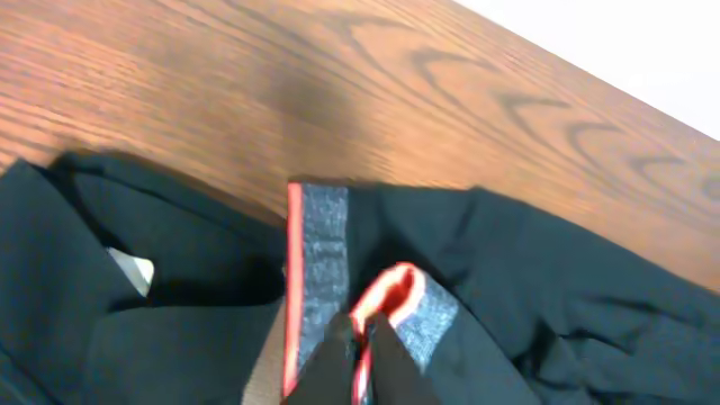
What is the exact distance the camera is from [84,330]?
181mm

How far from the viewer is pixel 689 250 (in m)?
0.458

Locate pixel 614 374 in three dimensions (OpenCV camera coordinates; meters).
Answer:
(0.256, 0.174, 0.367)

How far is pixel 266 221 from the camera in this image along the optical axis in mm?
278

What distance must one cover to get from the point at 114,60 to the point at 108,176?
10.1 centimetres

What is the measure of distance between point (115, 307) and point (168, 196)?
0.073 metres

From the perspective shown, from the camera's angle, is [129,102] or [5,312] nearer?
[5,312]

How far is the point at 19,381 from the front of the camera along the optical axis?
0.531 ft

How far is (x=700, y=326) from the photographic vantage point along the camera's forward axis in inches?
16.94

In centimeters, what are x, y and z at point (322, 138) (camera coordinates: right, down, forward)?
(-3.4, -5.4, 31.1)

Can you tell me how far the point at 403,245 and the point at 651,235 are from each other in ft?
1.111

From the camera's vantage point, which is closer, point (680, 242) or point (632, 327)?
point (632, 327)

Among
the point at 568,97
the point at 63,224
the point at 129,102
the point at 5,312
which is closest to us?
the point at 5,312

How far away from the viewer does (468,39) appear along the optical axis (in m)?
0.402

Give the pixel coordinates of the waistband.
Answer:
(321,241)

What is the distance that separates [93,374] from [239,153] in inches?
6.52

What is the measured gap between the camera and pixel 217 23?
0.302 metres

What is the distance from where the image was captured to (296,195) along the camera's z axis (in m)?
0.263
